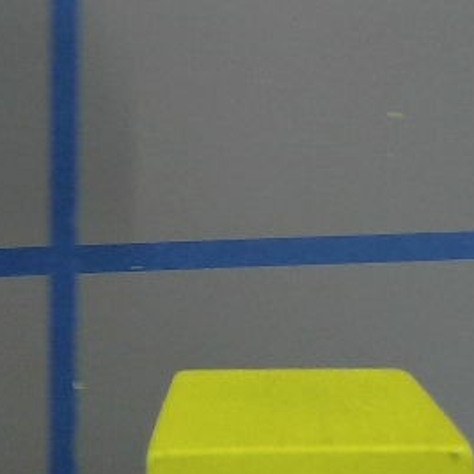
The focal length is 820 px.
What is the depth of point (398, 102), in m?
0.286
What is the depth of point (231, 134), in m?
0.285
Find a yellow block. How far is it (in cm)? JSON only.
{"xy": [270, 460], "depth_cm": 13.8}
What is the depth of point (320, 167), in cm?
28.6
